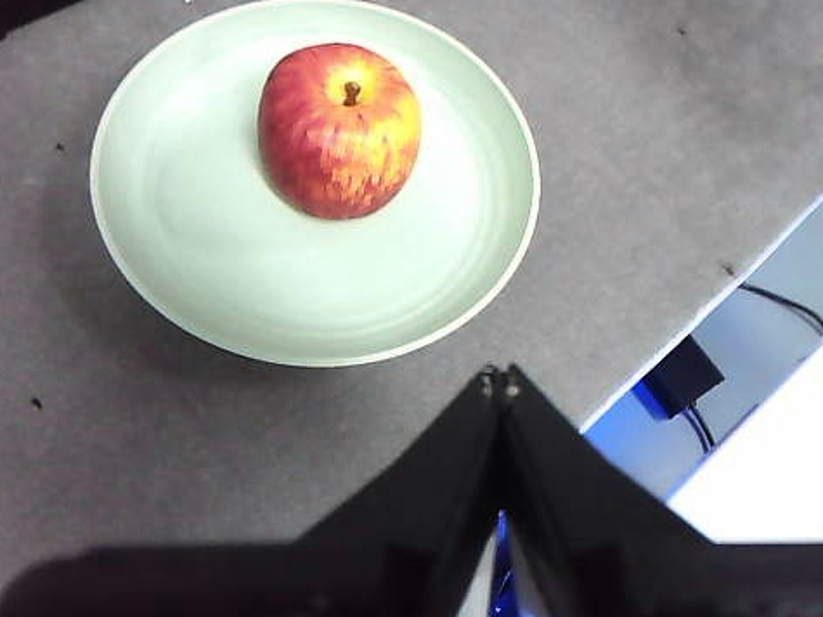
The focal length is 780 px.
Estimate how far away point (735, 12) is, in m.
0.499
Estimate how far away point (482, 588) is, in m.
0.110
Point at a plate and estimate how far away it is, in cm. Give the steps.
Position in the image: (212, 234)
Edge pixels: (90, 181), (539, 181)
Apparent span = 539 - 90 = 449 px
Physical span: about 19.9 cm
Distance from the camera = focal length * physical span / apparent span = 780 * 19.9 / 449 = 34.6 cm
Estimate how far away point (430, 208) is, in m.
0.386
